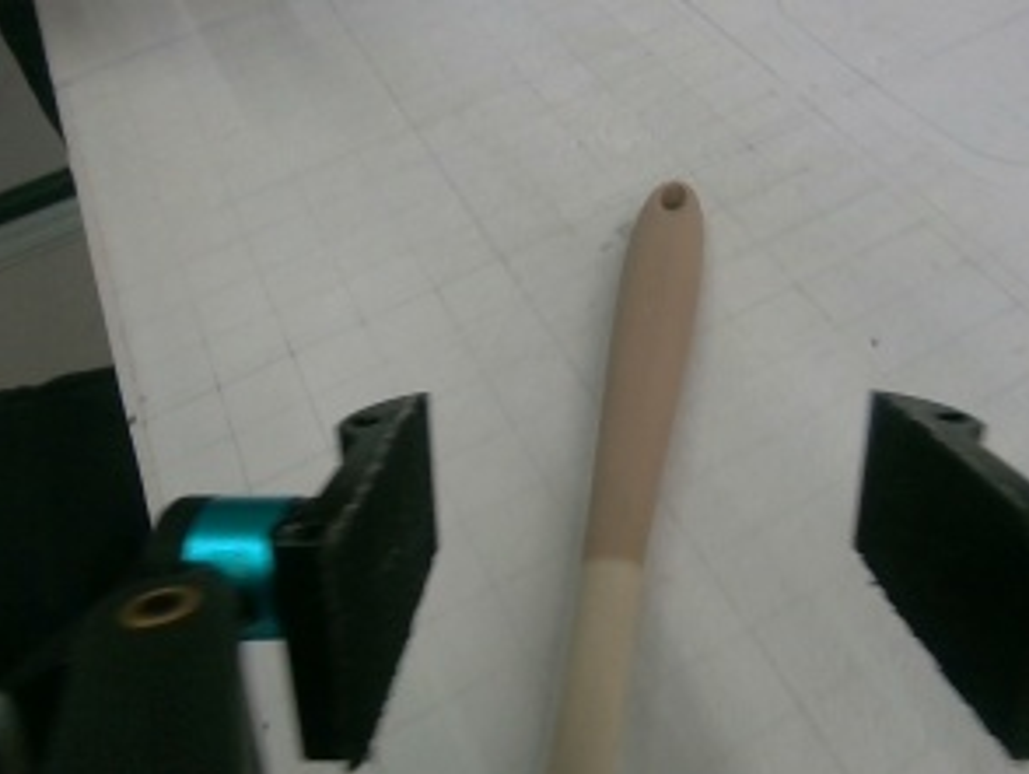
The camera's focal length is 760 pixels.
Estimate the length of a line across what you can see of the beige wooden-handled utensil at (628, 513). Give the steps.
Actual size ≈ 1.5 cm
Endpoints: (590, 507), (652, 518)
Size in pixels = √((652 − 590)² + (518 − 507)²) = 63 px
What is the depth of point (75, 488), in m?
0.308
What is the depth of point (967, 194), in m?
0.238
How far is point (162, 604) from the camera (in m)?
0.064
